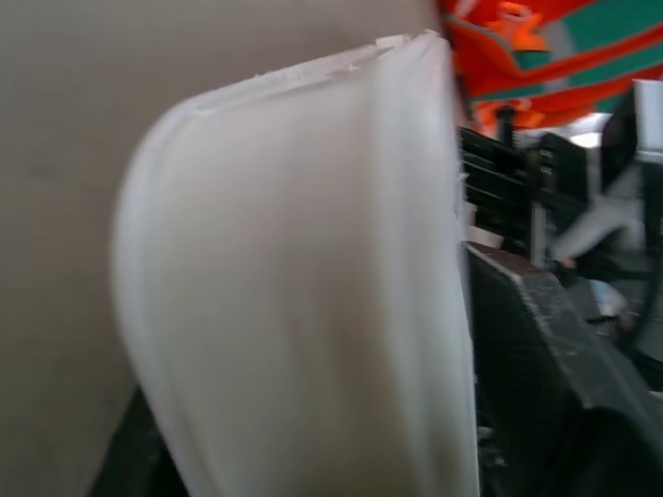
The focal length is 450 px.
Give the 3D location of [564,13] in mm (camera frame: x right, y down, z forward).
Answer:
(189, -192, 365)

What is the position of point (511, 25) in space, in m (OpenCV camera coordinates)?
(0.154, -0.191, 0.384)

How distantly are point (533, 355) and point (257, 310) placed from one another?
3.9 cm

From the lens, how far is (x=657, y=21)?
1.107 ft

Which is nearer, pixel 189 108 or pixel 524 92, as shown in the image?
pixel 189 108

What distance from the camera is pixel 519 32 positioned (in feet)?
1.259

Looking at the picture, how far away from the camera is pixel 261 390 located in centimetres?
5.9

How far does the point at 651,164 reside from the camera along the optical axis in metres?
0.168

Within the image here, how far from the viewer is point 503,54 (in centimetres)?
39.4

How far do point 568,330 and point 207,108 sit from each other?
0.205ft

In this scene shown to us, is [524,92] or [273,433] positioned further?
[524,92]

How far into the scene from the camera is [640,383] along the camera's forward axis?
0.060 metres

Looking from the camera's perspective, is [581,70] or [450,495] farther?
[581,70]

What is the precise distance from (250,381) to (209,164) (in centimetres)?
3.0

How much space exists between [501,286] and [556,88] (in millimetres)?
399

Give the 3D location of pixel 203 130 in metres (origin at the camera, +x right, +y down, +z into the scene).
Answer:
(-0.019, -0.018, 0.066)

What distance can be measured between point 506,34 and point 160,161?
405 millimetres

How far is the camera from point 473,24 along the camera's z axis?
15.19 inches

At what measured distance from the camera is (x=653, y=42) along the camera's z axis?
13.64 inches

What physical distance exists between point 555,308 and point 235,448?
4.9 centimetres

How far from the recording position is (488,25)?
386mm
